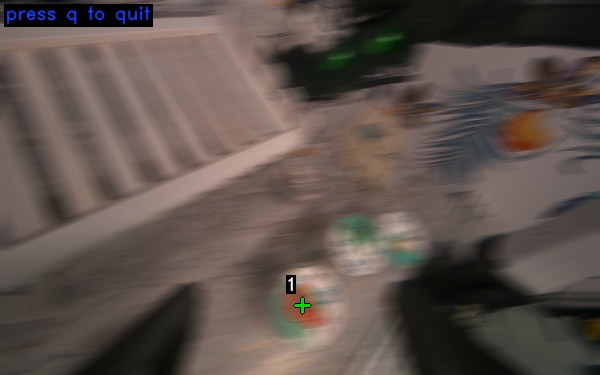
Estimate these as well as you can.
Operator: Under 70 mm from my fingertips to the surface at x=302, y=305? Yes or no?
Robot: no
